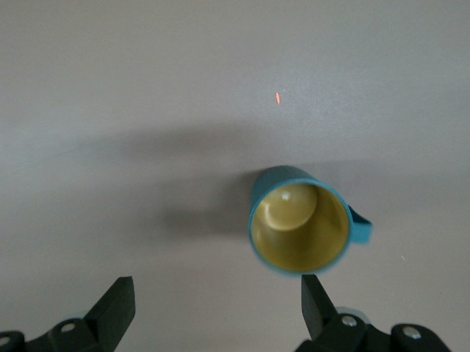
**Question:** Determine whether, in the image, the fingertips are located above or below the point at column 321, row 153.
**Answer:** below

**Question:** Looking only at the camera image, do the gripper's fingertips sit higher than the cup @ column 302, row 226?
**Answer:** no

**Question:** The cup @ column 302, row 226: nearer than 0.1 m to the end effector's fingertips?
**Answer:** no

